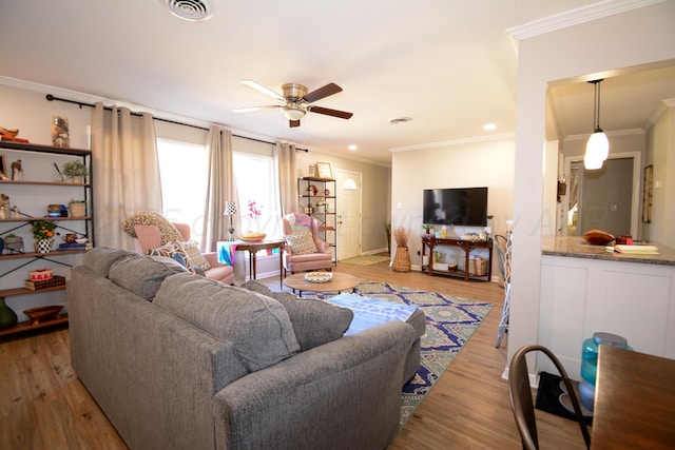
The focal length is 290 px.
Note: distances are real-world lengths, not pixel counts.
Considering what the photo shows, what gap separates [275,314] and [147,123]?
3817mm

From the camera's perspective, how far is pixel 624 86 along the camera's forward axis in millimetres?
3006

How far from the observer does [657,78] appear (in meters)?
2.80

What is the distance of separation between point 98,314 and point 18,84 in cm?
305

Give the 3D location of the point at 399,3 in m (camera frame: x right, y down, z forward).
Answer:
(0.39, -1.41, 1.87)

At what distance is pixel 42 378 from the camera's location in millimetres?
2182

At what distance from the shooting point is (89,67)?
2740 millimetres

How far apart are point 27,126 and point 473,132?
5937mm

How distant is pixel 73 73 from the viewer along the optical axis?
2.85m

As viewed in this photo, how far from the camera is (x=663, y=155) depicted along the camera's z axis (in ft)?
11.6

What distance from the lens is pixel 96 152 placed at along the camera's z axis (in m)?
3.38

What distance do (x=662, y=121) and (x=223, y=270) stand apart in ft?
18.9

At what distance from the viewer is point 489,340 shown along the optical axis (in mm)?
2879

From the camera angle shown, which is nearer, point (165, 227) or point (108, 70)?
point (108, 70)

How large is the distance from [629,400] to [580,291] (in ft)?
5.55

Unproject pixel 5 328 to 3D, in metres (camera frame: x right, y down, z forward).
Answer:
(-3.22, 1.00, 2.84)

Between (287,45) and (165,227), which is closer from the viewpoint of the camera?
(287,45)

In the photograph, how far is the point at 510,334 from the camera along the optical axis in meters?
2.25

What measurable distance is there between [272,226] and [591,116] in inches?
203

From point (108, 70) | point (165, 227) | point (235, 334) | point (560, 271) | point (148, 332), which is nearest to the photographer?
point (235, 334)

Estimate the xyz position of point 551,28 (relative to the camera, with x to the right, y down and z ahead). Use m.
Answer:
(1.47, -1.35, 2.02)

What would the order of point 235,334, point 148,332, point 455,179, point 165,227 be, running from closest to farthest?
point 235,334, point 148,332, point 165,227, point 455,179

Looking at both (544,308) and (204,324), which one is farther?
(544,308)
